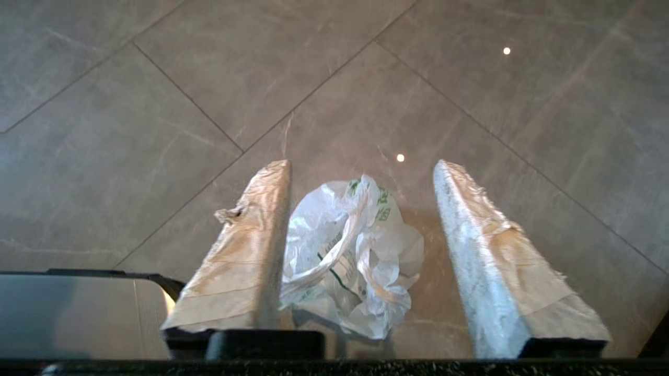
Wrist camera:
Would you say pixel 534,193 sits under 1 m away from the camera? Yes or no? yes
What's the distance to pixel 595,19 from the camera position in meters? 0.834
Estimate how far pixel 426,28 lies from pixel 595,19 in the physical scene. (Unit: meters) 0.430
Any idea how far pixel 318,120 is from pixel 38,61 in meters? 0.667
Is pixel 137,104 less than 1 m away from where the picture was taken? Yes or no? yes
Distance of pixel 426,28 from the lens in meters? 0.816
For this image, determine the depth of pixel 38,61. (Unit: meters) 0.777
